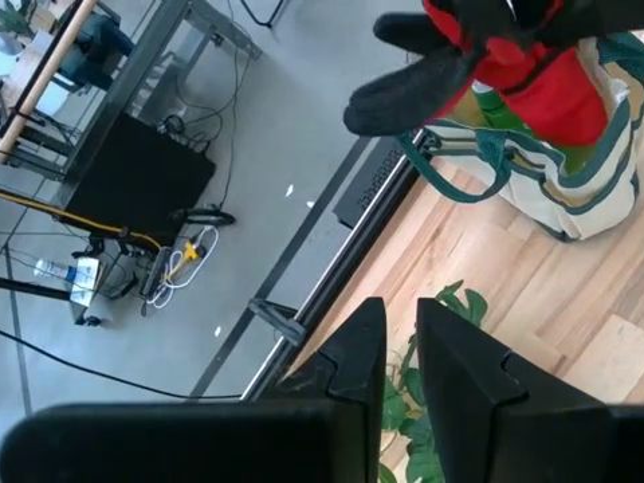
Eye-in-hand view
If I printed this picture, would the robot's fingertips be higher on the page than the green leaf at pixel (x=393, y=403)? Yes.
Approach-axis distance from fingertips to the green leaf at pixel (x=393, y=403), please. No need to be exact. Counting only the direction the gripper points, the green leaf at pixel (x=393, y=403) is ahead of the jaw tips by 17 centimetres.
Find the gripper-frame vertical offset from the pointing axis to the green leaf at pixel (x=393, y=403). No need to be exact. The gripper's vertical error to the green leaf at pixel (x=393, y=403), expressed in its own frame, is 17 centimetres down.
